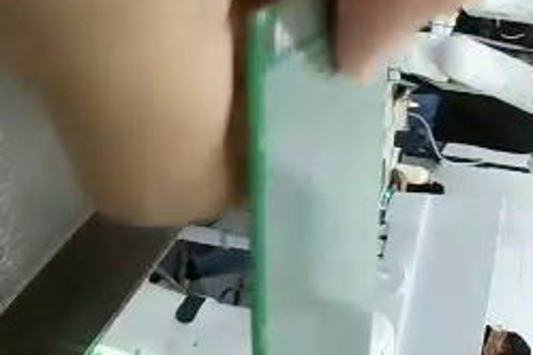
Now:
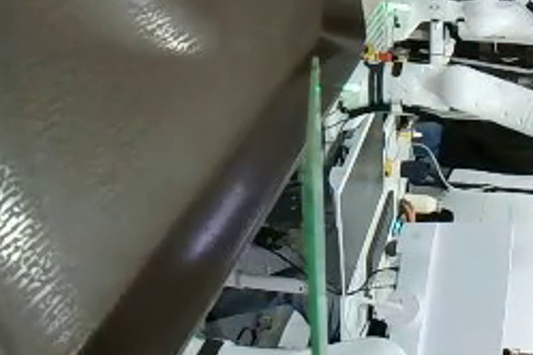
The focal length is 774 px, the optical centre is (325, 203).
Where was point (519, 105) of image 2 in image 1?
[518, 81]
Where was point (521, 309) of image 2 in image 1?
[506, 287]
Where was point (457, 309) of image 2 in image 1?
[442, 282]
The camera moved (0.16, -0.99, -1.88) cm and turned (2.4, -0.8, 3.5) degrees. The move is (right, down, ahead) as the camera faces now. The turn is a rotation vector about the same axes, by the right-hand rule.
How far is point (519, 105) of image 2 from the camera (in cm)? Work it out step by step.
In image 1: (518, 81)
Lens distortion: too large to triangulate
Estimated depth: about 176.0 cm
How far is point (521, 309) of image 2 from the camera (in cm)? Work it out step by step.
In image 1: (506, 287)
Lens distortion: small
Without the rotation = (506, 287) rotated by (-2.4, 0.8, -3.5) degrees = (524, 309)
Shift in x = 524 - 521 = 3 px, too small to triangulate
Estimated depth: about 339.8 cm
